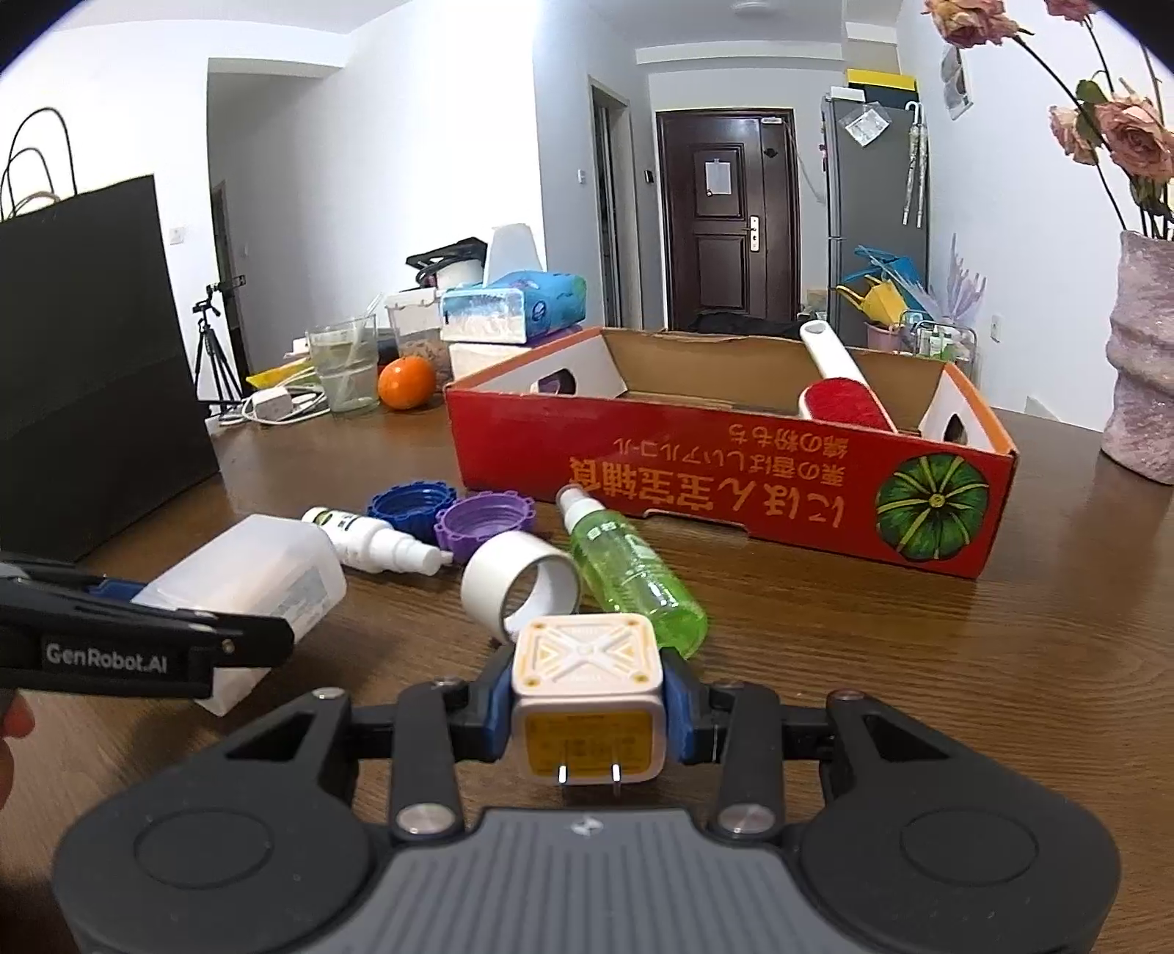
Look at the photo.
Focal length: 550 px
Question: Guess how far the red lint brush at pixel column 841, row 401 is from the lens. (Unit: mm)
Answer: 319 mm

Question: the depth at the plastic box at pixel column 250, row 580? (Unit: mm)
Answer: 173 mm

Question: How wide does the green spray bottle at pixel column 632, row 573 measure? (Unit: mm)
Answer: 31 mm

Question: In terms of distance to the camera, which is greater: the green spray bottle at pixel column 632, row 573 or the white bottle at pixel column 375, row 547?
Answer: The white bottle

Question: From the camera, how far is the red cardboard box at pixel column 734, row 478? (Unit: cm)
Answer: 26.9 cm

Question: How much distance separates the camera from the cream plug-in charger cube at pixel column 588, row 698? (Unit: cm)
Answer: 11.1 cm

